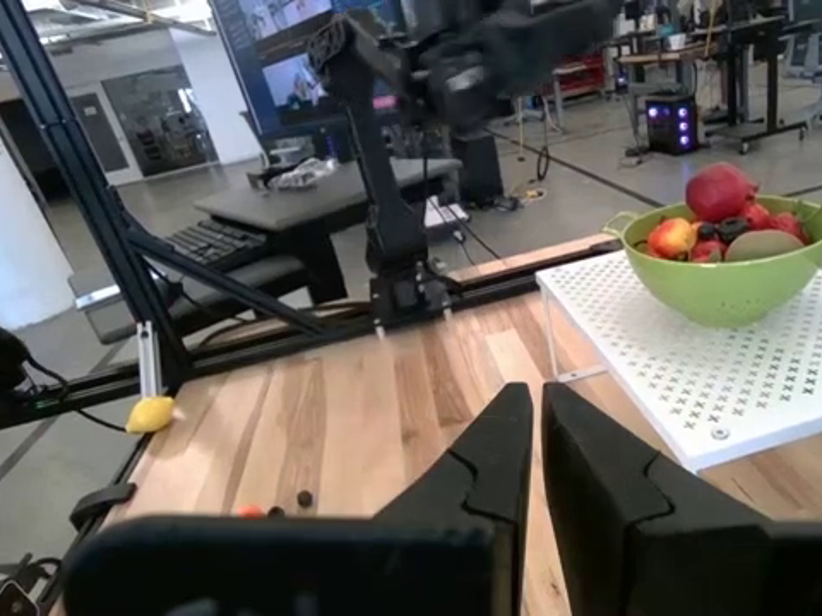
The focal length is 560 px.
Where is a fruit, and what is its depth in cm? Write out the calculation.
Location: (720, 190)
Opposite edges: (697, 215), (740, 171)
Apparent size = sqrt((740 - 697)^2 + (215 - 171)^2) = 62 px
True size: about 5.0 cm
Depth = focal length * true size / apparent size = 560 * 5.0 / 62 = 45.2 cm
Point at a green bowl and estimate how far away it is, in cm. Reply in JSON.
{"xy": [725, 293], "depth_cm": 37.9}
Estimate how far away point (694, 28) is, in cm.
432.3
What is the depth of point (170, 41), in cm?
432.2
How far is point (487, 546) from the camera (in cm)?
3.6
